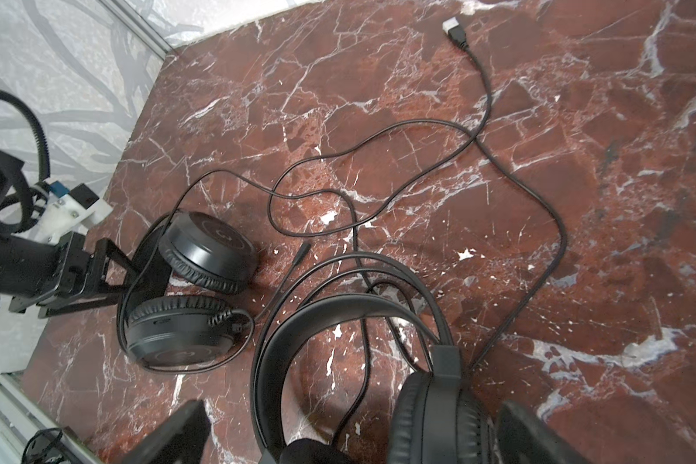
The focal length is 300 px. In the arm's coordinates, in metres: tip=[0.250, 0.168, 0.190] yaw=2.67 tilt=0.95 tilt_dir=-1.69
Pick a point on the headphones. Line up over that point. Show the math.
Headphones: at (441, 458)
Spot straight below the gripper: (413, 397)
Gap right in the image ≈ 0.015 m
Gap up in the image ≈ -0.025 m
Image right, in the arm's axes = (cos(yaw), sin(yaw)) = (cos(2.67), sin(2.67)) = (-0.891, 0.454)
Image up, in the arm's axes = (-sin(yaw), cos(yaw)) = (-0.454, -0.891)
Move = gap right × image right + gap up × image up = 0.015 × (-0.891, 0.454) + (-0.025) × (-0.454, -0.891) = (-0.002, 0.029) m
Target = tip + move = (0.250, 0.168) + (-0.002, 0.029) = (0.248, 0.197) m
Distance to move = √((-0.002)² + 0.029²) = 0.029 m
Lined up already (within 0.02 m)? 0.029 ≥ 0.02, so no
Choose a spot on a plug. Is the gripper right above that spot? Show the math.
Plug: at (453, 29)
Spot straight below the gripper: (413, 397)
Gap right in the image ≈ 0.063 m
Gap up in the image ≈ 0.365 m
Image right, in the arm's axes = (cos(yaw), sin(yaw)) = (cos(2.67), sin(2.67)) = (-0.891, 0.454)
Image up, in the arm's axes = (-sin(yaw), cos(yaw)) = (-0.454, -0.891)
Move = gap right × image right + gap up × image up = 0.063 × (-0.891, 0.454) + 0.365 × (-0.454, -0.891) = (-0.222, -0.297) m
Target = tip + move = (0.250, 0.168) + (-0.222, -0.297) = (0.028, -0.129) m
Distance to move = √((-0.222)² + (-0.297)²) = 0.371 m
Lined up (within 0.02 m)? 0.371 ≥ 0.02, so no
